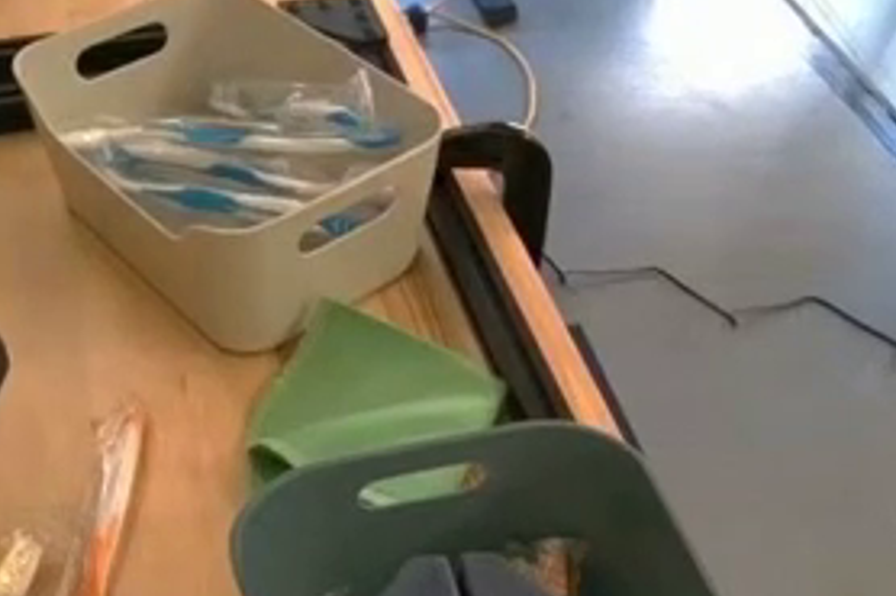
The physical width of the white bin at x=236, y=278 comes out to 0.152 metres.
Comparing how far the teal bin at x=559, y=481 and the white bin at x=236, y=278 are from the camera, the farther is the white bin.
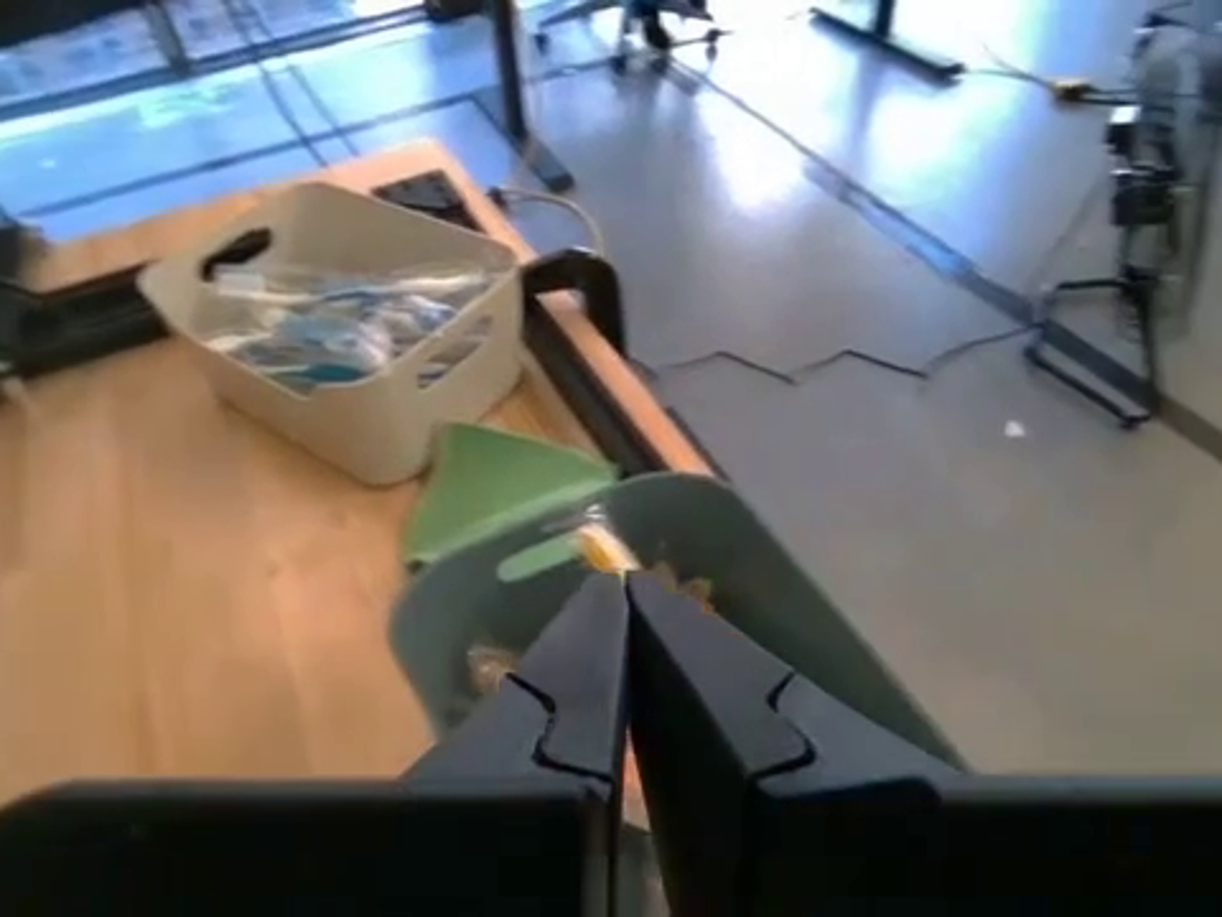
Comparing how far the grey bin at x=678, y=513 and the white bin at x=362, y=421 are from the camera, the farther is the white bin.
